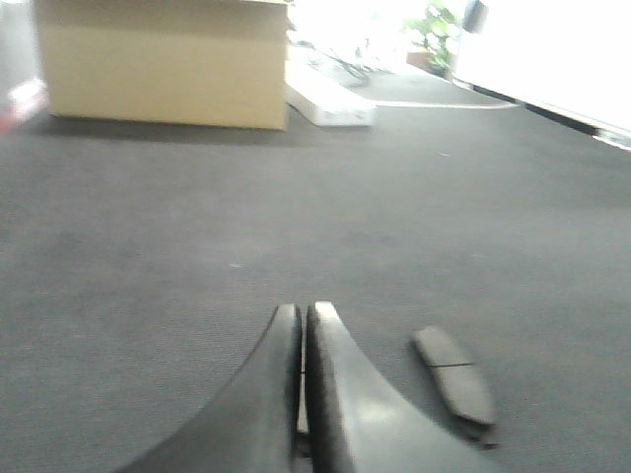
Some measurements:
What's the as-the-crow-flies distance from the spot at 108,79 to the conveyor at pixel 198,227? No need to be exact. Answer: 504 millimeters
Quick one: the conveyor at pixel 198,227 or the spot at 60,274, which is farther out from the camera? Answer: The conveyor at pixel 198,227
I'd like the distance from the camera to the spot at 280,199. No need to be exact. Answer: 678 millimeters
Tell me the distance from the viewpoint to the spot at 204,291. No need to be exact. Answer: 458 millimeters
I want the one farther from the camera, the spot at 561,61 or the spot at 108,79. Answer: The spot at 561,61
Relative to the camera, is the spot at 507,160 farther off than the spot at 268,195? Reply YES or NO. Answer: YES
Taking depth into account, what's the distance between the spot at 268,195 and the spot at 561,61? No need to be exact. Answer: 1081 millimeters
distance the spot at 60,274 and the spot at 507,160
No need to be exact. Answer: 803 millimeters
